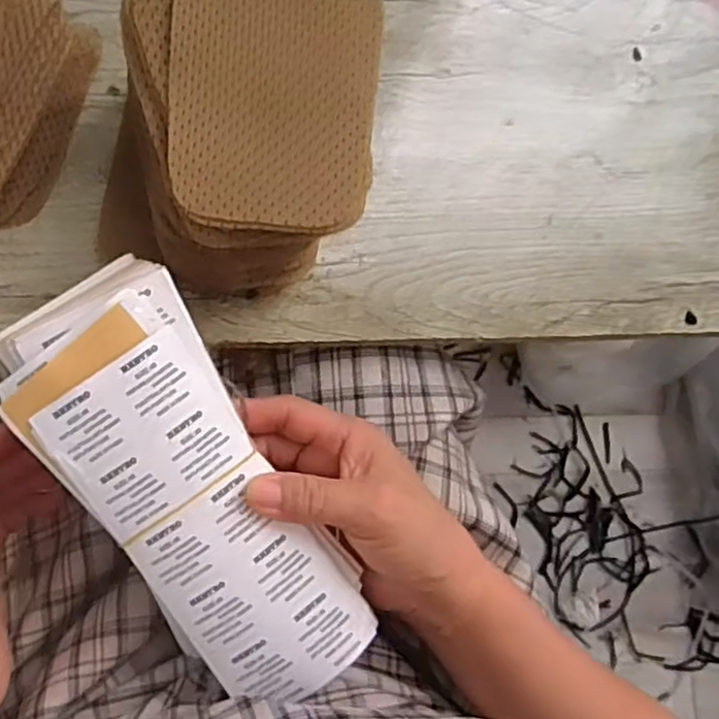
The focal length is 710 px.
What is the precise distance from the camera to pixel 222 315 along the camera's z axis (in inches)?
15.36

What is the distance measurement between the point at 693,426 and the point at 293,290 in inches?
30.62

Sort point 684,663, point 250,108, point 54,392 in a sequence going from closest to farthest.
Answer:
1. point 54,392
2. point 250,108
3. point 684,663

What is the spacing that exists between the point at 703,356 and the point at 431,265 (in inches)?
26.60

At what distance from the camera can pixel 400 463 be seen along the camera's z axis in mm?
350

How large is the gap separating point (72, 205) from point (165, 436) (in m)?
0.165

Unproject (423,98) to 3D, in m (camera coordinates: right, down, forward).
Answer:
(0.032, -0.155, 0.446)

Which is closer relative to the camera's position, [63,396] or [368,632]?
[63,396]

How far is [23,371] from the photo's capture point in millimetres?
286

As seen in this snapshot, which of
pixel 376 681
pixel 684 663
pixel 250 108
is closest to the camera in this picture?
pixel 250 108

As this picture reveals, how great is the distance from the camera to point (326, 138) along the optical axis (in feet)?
1.070

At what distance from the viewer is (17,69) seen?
33.0cm

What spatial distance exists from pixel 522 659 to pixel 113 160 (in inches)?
13.01

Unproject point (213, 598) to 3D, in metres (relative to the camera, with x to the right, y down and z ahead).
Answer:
(-0.068, 0.109, 0.312)

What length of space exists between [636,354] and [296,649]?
73.9cm

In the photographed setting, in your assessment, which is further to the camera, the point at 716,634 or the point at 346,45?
the point at 716,634

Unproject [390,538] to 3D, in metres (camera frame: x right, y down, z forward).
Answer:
(0.010, 0.081, 0.323)

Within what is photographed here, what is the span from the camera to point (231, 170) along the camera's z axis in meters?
0.310

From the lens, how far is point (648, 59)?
496 mm

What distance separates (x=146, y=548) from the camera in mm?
301

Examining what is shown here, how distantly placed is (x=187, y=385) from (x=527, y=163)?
0.266 metres

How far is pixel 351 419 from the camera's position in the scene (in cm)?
35.3

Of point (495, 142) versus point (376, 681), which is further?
point (495, 142)
